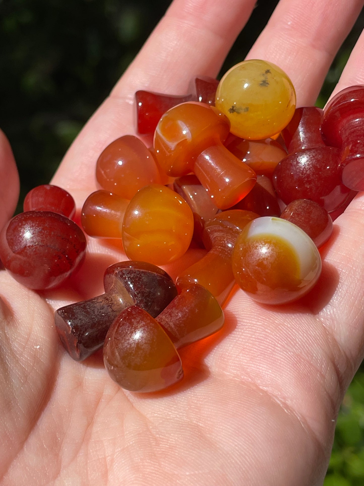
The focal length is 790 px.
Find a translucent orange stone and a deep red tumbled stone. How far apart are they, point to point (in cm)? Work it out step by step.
Translucent orange stone: at (158, 340), depth ~ 14.5 cm
Deep red tumbled stone: at (311, 178), depth ~ 16.8 cm
Gap in the image plane ~ 4.5 cm
Depth gap = 16.8 - 14.5 = 2.3 cm
Distance = sqrt(gap in the image plane**2 + depth gap**2) = sqrt(4.5**2 + 2.3**2) = 5.1 cm
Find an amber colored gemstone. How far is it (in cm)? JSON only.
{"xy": [108, 305], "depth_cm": 15.8}
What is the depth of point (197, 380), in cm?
14.9
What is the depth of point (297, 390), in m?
0.144
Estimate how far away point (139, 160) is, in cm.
18.1
